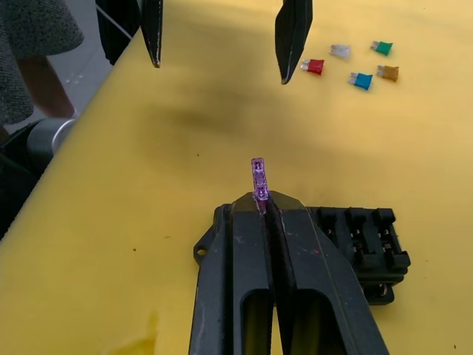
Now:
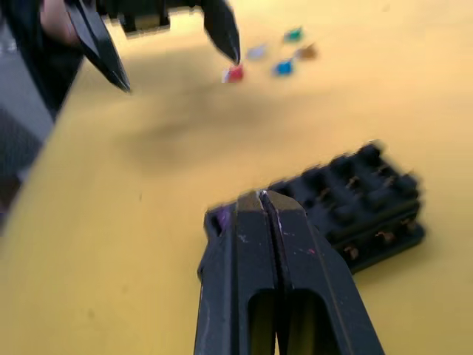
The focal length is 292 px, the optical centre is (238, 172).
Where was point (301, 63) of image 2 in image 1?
[381, 81]
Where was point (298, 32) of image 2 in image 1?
[388, 47]
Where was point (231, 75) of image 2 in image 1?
[311, 66]
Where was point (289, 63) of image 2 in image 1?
[370, 76]
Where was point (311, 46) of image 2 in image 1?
[395, 69]
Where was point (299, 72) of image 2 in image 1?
[376, 89]
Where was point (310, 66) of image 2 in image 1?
[388, 87]
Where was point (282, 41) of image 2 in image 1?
[370, 48]
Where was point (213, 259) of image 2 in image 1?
on the gripper
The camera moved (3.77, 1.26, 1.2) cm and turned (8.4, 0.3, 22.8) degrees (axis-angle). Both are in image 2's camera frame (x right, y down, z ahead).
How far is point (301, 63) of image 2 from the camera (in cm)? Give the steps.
Match in image 1: (381, 81)
Lens distortion: small
Corrected for the turn = (381, 81) rotated by (-8.4, -0.3, -22.8) degrees = (337, 80)
Parallax in x = 337 − 301 = 36 px
Pixels from centre = 337 − 238 = 99 px
Depth = (focal length × move right − pixels from centre × move ahead) / parallax = (292 × 3.77 − 99 × 1.2) / 36 = (1100.84 − 118.8) / 36 = 982.04 / 36 = 27.3 cm
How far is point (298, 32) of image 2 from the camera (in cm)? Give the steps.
Match in image 1: (388, 47)
Lens distortion: small
Corrected for the turn = (388, 47) rotated by (-8.4, -0.3, -22.8) degrees = (329, 50)
Parallax in x = 329 − 298 = 31 px
Pixels from centre = 329 − 238 = 91 px
Depth = (focal length × move right − pixels from centre × move ahead) / parallax = (292 × 3.77 − 91 × 1.2) / 31 = (1100.84 − 109.2) / 31 = 991.64 / 31 = 32.0 cm
